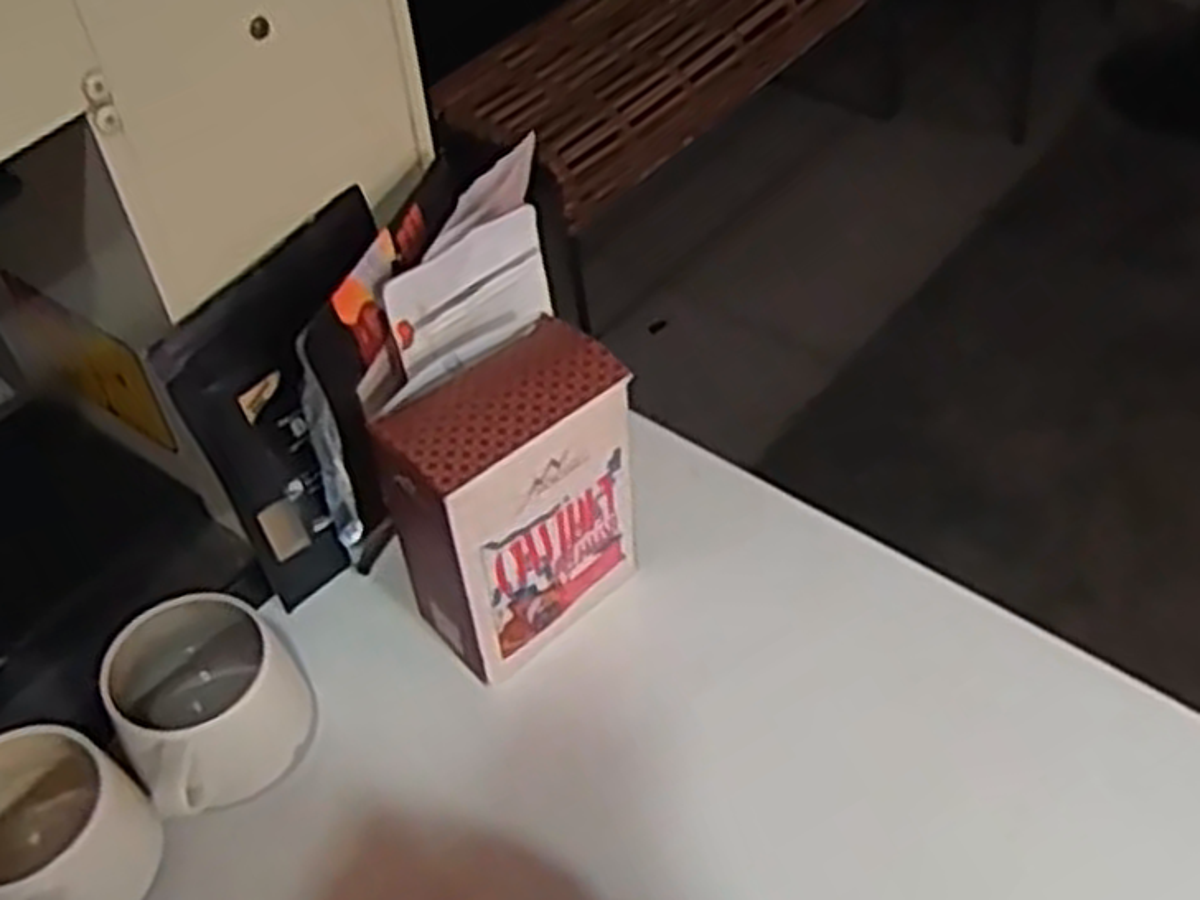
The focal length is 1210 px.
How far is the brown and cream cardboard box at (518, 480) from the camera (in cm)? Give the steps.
Endpoints: (508, 341), (506, 677)
True size ≈ 17.1 cm
Size in the image = √((508 - 506)² + (677 - 341)²) = 336 px
Distance = focal length · true size / size in the image = 1210 · 17.1 / 336 = 61.6 cm
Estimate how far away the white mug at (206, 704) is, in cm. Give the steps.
Endpoints: (159, 603), (256, 795)
True size ≈ 10.5 cm
Size in the image = √((256 - 159)² + (795 - 603)²) = 215 px
Distance = focal length · true size / size in the image = 1210 · 10.5 / 215 = 59.1 cm
